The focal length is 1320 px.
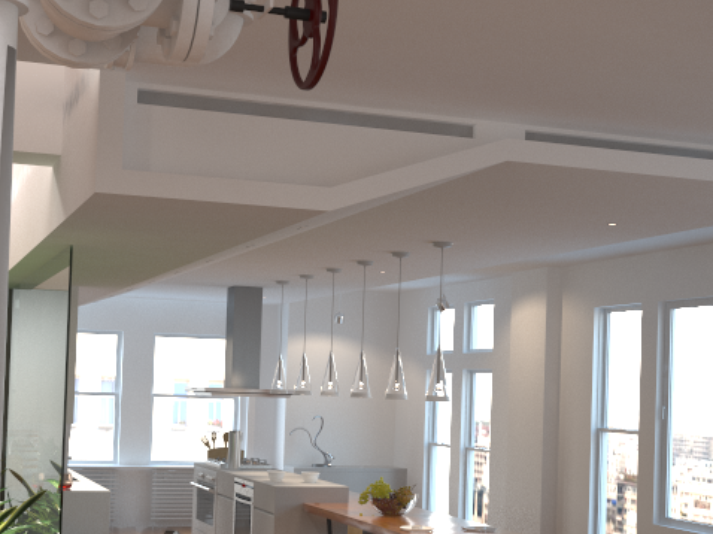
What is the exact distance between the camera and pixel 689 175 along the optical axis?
5.57 m

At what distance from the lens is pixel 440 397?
8100 mm

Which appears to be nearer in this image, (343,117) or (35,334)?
(343,117)

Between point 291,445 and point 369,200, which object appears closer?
point 369,200

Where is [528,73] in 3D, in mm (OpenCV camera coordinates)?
(598, -667, 4621)

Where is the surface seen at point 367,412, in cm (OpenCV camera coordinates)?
(13, 165, 1493)

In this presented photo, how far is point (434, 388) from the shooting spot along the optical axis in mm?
8115

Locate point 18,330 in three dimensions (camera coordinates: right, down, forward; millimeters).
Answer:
(-2330, 441, 9167)

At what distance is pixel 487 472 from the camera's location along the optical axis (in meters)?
12.8

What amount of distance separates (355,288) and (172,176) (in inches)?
293

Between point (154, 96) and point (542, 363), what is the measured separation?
6.97m

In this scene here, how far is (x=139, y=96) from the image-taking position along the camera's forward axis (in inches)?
197

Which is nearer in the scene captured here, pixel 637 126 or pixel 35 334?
pixel 637 126

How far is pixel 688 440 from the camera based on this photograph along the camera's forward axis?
31.4ft

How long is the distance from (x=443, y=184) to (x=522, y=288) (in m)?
6.05

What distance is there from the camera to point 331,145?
205 inches

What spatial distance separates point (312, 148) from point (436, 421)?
9.32 metres

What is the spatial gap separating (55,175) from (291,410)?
8.89 m

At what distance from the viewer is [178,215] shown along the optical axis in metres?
5.32

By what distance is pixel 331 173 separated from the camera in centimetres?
519

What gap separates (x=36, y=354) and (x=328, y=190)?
3.49m

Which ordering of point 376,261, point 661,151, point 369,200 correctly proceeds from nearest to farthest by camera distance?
1. point 369,200
2. point 661,151
3. point 376,261

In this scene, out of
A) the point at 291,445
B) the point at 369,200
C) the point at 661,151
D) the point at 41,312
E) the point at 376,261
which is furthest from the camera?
the point at 291,445
